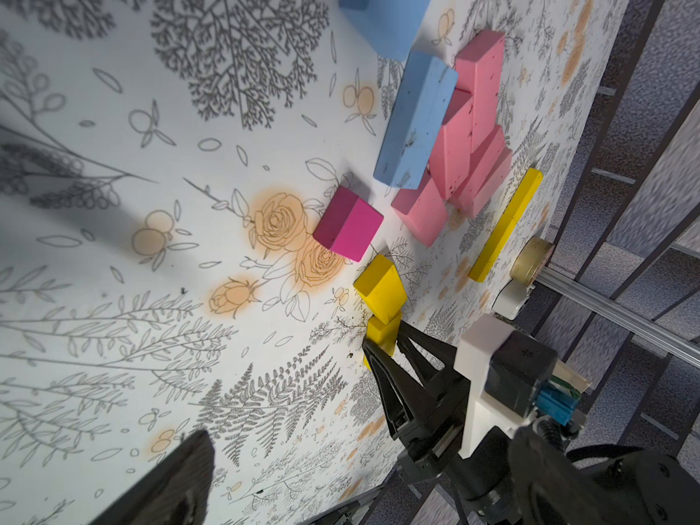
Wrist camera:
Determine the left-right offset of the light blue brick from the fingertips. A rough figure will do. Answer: 3 cm to the right, approximately.
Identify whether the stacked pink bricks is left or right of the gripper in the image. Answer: From what I can see, right.
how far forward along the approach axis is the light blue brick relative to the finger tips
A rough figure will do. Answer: Roughly 11 cm.
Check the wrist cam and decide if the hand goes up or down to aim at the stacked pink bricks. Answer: I'd say up.
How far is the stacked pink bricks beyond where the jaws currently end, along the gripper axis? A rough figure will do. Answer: About 15 cm along the axis.
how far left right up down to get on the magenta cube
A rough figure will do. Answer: Slide 0 cm to the left and 4 cm up.
